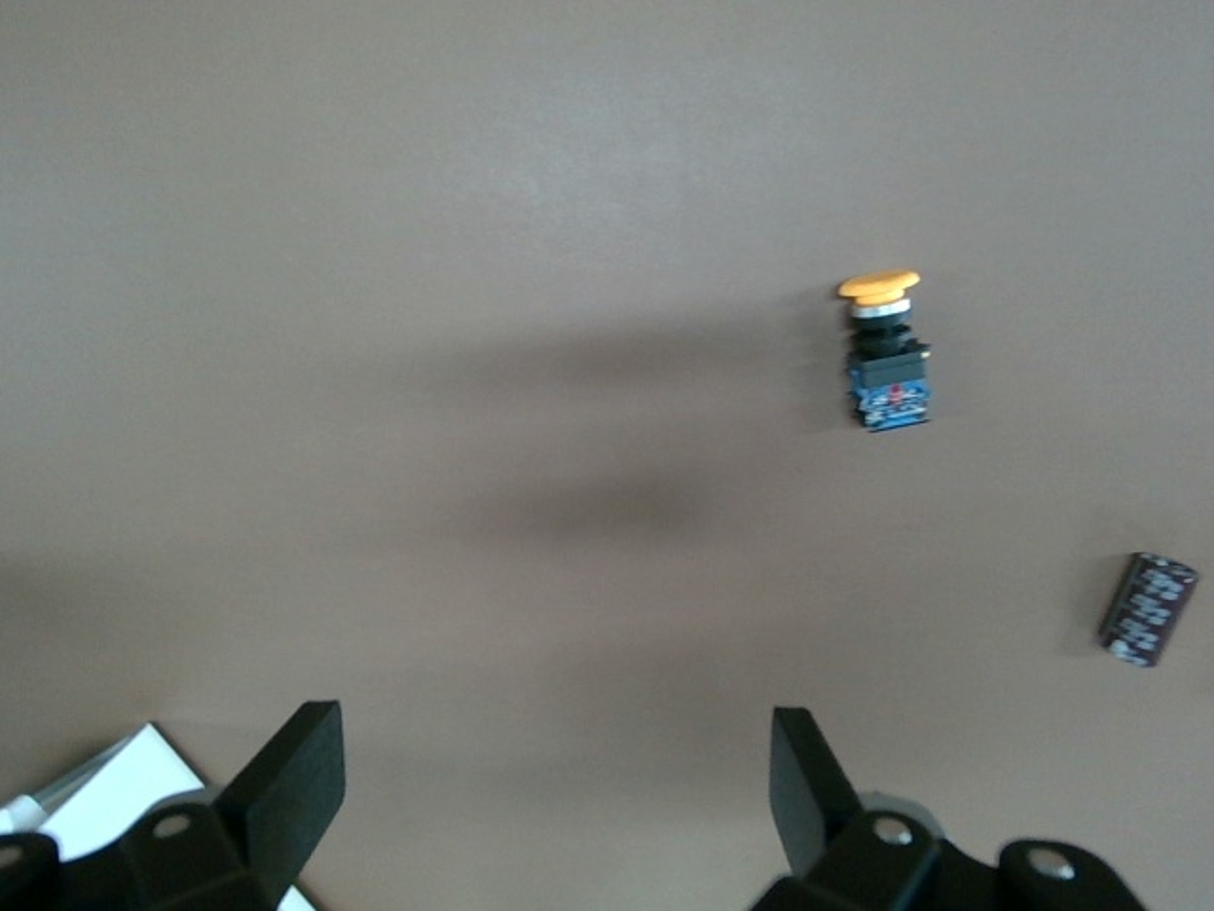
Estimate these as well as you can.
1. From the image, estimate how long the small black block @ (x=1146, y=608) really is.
6.5 cm end to end.
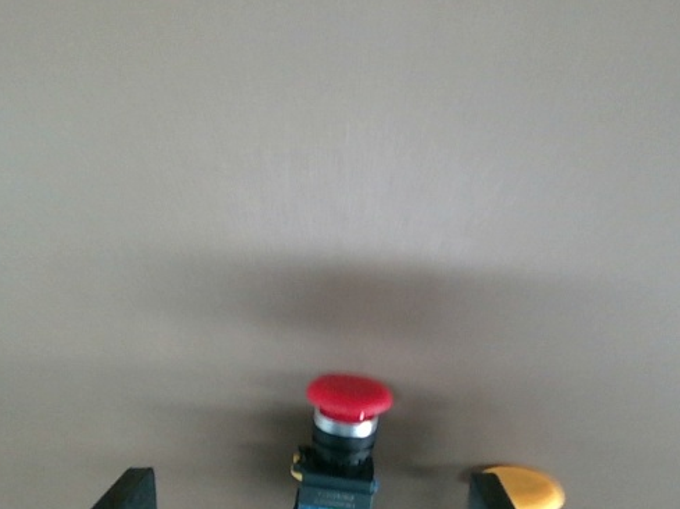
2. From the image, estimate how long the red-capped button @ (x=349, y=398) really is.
3.5 cm end to end.
